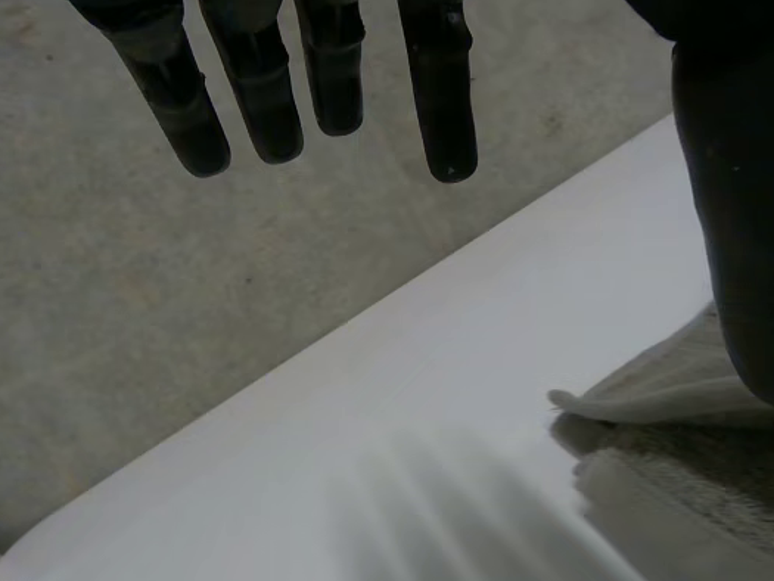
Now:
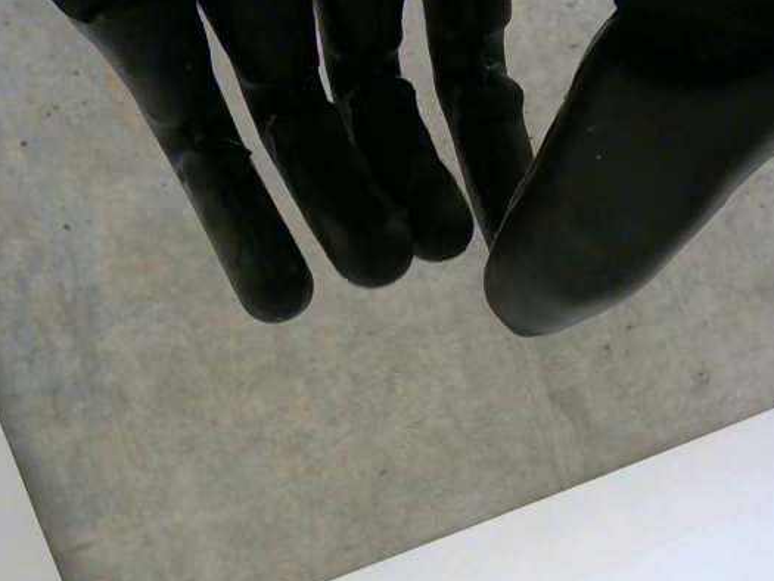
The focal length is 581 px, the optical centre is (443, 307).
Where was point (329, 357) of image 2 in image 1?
[150, 167]
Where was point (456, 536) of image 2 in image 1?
[341, 327]
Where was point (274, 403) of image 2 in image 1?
[102, 229]
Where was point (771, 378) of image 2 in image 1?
[619, 112]
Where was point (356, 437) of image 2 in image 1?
[207, 249]
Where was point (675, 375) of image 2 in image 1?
[527, 124]
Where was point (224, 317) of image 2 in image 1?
[6, 141]
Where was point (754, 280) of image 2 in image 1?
[586, 11]
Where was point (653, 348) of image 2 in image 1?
[499, 99]
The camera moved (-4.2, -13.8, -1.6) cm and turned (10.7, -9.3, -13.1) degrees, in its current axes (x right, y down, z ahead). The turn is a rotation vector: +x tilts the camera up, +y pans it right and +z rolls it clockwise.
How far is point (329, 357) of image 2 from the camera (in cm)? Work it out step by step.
Match in image 1: (150, 167)
Lens distortion: small
Without the rotation = (150, 167) rotated by (-10.7, 9.3, 13.1) degrees = (290, 236)
Parallax in y = 236 − 357 = -121 px
Pixels from centre = 236 − 307 = -71 px
Depth = (focal length × move down − pixels from centre × move ahead) / parallax = (581 × (-13.8) − (-71) × (-1.6)) / (-121) = (-8017.8 − 113.6) / (-121) = -8131.4 / (-121) = 67.2 cm
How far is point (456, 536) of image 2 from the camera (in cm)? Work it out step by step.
Match in image 1: (341, 327)
Lens distortion: small
Without the rotation = (341, 327) rotated by (-10.7, 9.3, 13.1) degrees = (420, 422)
Parallax in y = 422 − 536 = -114 px
Pixels from centre = 422 − 307 = 115 px
Depth = (focal length × move down − pixels from centre × move ahead) / parallax = (581 × (-13.8) − 115 × (-1.6)) / (-114) = (-8017.8 − (-184)) / (-114) = -7833.8 / (-114) = 68.7 cm
